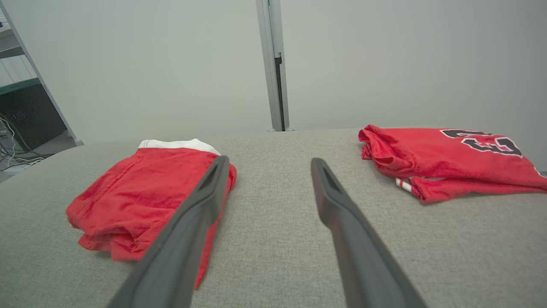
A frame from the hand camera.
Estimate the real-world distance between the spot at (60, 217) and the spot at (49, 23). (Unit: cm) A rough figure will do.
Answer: That's roughly 88 cm.
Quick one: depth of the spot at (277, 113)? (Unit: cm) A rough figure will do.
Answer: The depth is 78 cm.
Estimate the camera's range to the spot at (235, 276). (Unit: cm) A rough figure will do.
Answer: That's 20 cm.
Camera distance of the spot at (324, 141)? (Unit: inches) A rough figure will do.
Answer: That's 16 in.
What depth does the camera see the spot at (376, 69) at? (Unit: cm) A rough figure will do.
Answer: 65 cm, roughly.
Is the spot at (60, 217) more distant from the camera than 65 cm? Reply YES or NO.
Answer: NO
